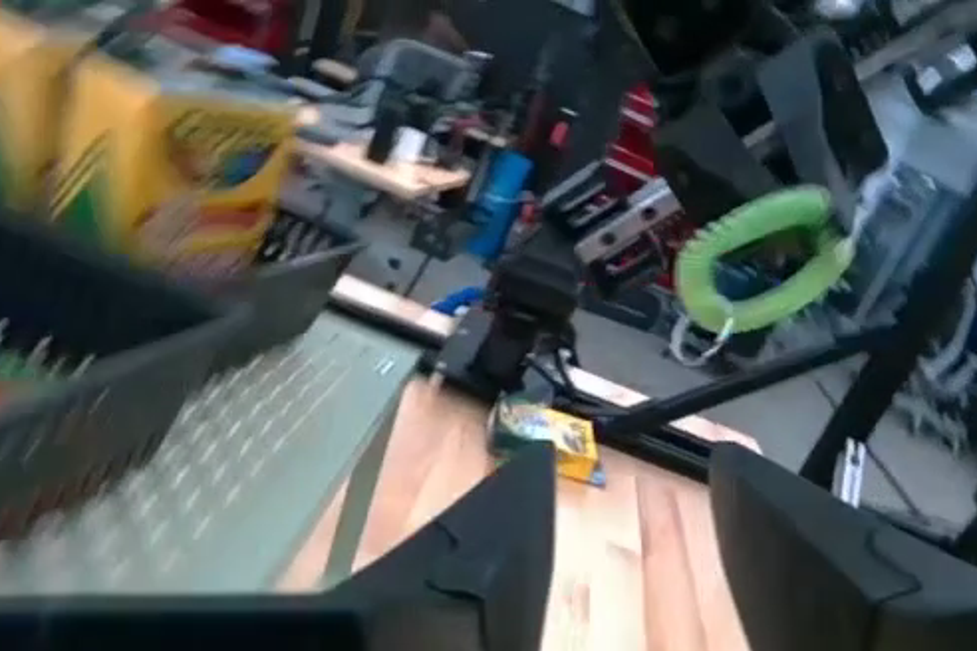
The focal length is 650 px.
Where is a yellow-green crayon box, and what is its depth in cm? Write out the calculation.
Location: (173, 161)
Edges: (65, 138), (275, 203)
Size in pixels = √((275 − 65)² + (203 − 138)²) = 220 px
Actual size ≈ 7.5 cm
Depth = focal length × actual size ÷ size in pixels = 650 × 7.5 ÷ 220 = 22.2 cm
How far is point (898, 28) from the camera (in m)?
0.231
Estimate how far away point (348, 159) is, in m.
1.740
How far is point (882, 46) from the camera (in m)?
0.234
